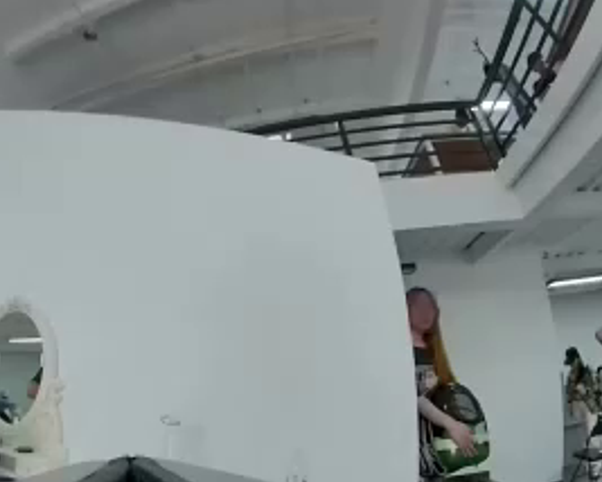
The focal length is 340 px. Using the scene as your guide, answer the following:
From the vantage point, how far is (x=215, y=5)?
11.508ft

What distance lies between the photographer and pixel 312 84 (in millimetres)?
4774

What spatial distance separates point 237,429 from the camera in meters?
1.021

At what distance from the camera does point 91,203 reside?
52.67 inches

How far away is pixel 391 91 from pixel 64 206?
4.370m

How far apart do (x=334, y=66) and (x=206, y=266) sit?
412.2 cm

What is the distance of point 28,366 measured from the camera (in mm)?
1067

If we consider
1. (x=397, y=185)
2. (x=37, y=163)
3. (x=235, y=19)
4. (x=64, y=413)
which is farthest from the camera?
(x=235, y=19)

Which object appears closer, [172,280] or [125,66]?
[172,280]

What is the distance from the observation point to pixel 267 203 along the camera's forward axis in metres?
1.335

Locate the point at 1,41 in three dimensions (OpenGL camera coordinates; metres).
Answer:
(-3.130, 2.613, -2.748)

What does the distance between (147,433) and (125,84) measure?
4.521 m

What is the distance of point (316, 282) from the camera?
4.024 feet

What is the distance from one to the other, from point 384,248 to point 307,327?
393 millimetres

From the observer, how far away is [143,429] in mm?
1001

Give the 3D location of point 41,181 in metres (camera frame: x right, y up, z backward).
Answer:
(-1.262, 0.367, -1.394)

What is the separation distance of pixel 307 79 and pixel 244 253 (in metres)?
4.083

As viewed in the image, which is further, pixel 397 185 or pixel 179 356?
pixel 397 185

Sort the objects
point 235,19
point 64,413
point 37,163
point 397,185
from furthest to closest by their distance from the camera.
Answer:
1. point 235,19
2. point 397,185
3. point 37,163
4. point 64,413

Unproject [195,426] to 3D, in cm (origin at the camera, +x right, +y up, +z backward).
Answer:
(-31.7, -63.1, -101.5)

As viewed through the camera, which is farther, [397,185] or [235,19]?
[235,19]

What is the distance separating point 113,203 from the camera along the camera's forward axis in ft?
4.383

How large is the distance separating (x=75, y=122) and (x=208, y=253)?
1.120 meters
